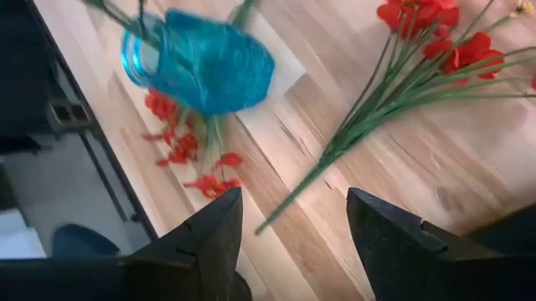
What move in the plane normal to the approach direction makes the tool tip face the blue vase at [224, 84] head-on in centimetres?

4.7 centimetres left, 3.2 centimetres up

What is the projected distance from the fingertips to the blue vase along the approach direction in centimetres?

10.9 centimetres

